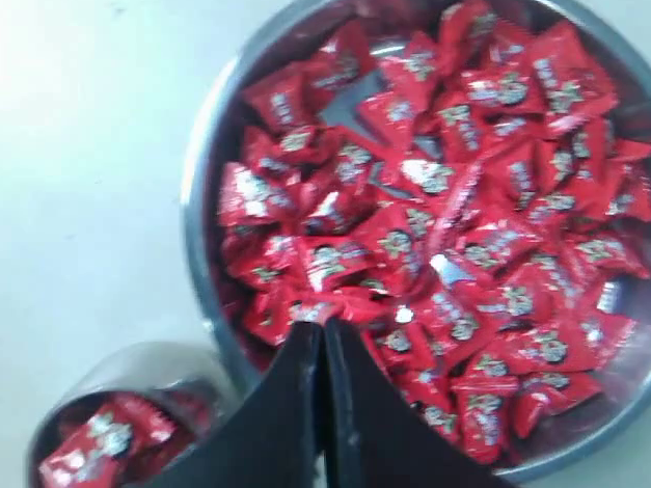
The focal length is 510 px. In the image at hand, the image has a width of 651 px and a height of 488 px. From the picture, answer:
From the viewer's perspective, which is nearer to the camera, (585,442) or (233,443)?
(233,443)

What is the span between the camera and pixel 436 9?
0.239m

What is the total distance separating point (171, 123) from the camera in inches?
10.24

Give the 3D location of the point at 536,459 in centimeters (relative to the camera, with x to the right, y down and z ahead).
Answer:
(9.4, 9.6, 23.6)

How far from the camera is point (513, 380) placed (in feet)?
0.798

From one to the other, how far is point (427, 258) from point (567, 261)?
69 millimetres

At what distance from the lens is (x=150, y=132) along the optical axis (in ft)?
0.853

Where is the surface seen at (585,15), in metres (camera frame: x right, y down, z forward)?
(0.114, -0.101, 0.223)

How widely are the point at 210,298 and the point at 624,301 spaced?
0.200 meters

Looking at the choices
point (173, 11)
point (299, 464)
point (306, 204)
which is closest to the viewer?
point (299, 464)

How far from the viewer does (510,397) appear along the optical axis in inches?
9.71

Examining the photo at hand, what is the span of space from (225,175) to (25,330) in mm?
134

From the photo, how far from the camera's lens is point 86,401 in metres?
0.198

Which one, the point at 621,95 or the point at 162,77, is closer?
the point at 621,95

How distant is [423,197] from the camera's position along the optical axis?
0.247 meters

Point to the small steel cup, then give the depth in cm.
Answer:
(140,363), 23.8 cm

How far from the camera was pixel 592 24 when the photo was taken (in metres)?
0.224

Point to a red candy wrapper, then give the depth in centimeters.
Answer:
[337, 304], 23.2 centimeters

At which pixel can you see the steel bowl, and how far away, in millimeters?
(199,169), 224 millimeters

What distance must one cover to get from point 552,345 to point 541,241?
0.051 metres
